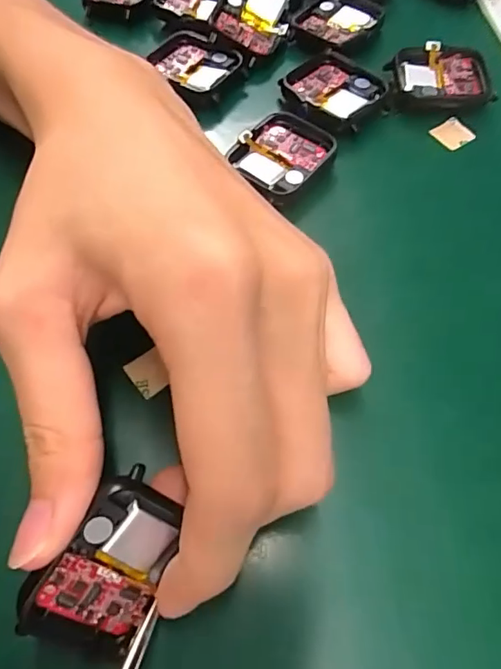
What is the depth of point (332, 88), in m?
0.23
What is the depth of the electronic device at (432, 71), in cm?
23.2
